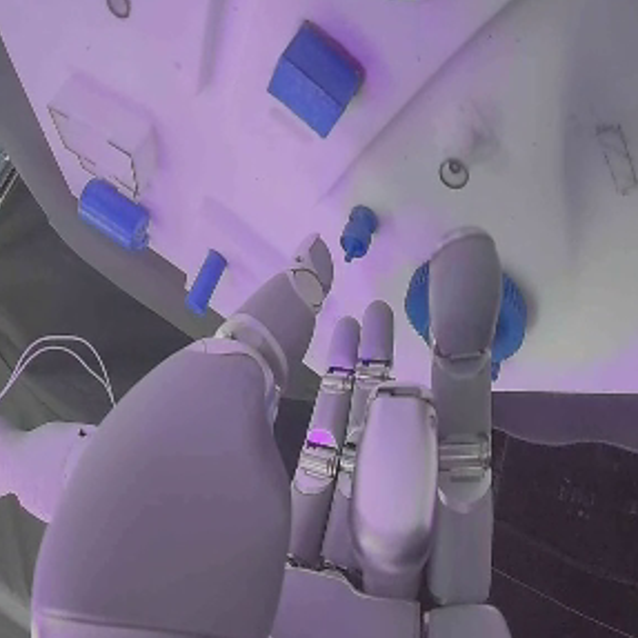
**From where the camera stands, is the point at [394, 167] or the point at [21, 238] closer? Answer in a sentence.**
It's the point at [394, 167].

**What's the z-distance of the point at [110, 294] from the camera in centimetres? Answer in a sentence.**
The depth is 100.4 centimetres.

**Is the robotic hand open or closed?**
Open, with the fingers apart

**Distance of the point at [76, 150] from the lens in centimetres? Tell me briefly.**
Estimated at 16.4 centimetres.

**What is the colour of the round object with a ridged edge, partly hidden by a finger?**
Blue

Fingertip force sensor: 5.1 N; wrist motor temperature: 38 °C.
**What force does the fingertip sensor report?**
The fingertip sensor reports a force of 5.1 N.

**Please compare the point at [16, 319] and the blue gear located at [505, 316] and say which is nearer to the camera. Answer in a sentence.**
It looks like the blue gear located at [505, 316] is nearer.

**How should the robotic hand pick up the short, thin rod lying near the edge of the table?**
It should pinch the rod gently across its middle between the thumb and a finger, taking care not to roll it off the table.

